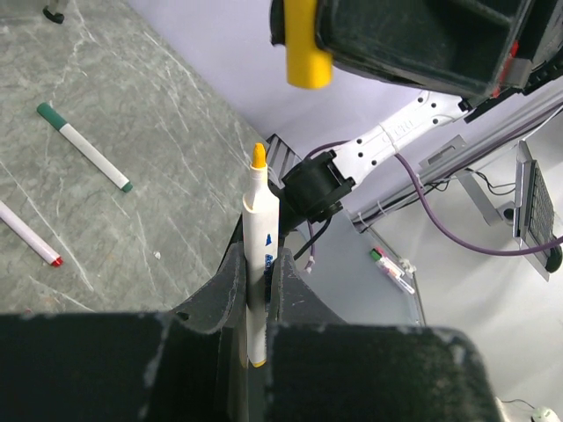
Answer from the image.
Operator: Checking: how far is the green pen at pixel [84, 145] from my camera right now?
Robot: The green pen at pixel [84, 145] sits about 36.7 cm away.
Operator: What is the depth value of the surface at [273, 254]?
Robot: I'd say 12.4 cm.
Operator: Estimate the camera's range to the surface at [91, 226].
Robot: I'd say 33.3 cm.
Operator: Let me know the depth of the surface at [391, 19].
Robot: Somewhere near 9.0 cm.
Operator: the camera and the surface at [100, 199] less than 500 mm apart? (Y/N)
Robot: Y
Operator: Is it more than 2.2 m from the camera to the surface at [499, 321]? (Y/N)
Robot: N
